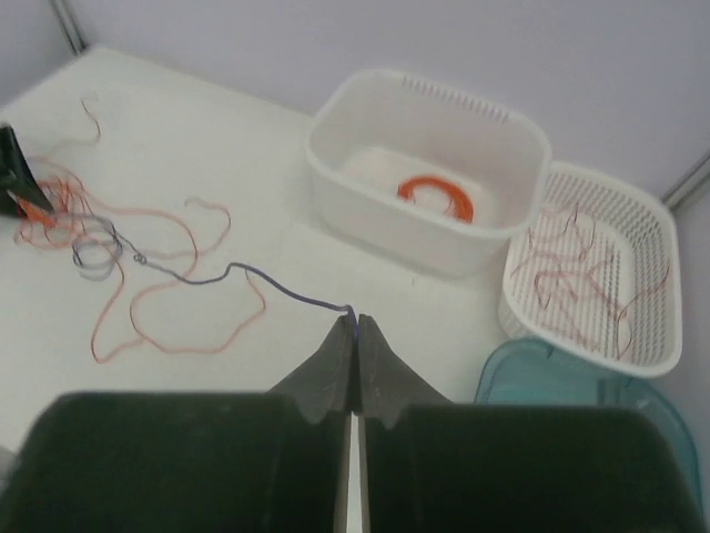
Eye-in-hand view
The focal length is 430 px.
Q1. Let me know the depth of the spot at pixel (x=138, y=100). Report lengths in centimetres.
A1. That's 83.7 centimetres.

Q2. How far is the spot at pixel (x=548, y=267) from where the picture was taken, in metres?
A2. Roughly 0.701 metres from the viewpoint.

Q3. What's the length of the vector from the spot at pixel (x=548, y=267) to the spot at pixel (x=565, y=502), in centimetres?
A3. Around 73.6 centimetres, point to point.

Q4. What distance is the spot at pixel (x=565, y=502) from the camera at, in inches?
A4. Its depth is about 1.1 inches.

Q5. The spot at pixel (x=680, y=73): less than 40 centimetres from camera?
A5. no

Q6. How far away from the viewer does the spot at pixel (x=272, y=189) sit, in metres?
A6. The camera is 0.743 metres from the spot at pixel (x=272, y=189).

